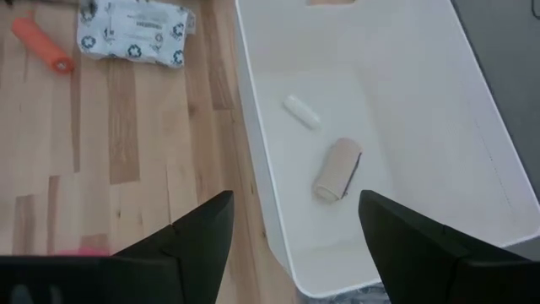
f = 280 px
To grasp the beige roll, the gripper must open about 2.0 in.
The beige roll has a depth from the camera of 18.1 in.
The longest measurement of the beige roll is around 4.6 in.
